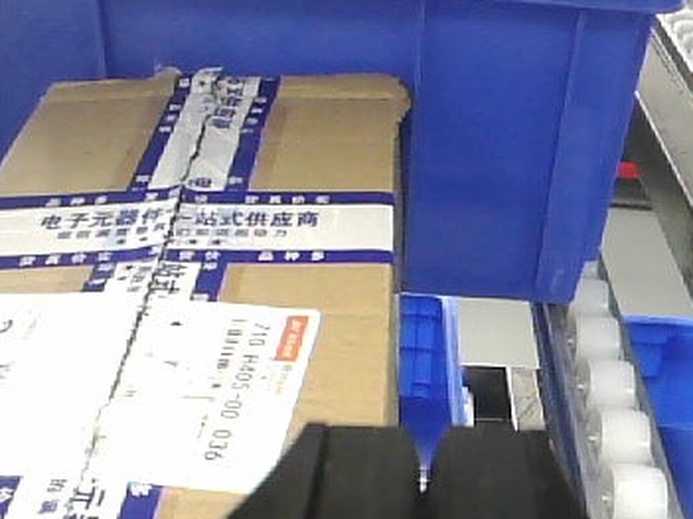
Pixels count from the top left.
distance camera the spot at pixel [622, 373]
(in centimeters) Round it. I'd say 46 centimeters.
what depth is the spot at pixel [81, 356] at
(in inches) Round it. About 11 inches from the camera.
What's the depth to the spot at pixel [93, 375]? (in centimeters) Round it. 28 centimeters.
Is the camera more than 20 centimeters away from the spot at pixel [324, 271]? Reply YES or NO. YES
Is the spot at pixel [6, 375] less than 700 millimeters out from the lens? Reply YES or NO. YES
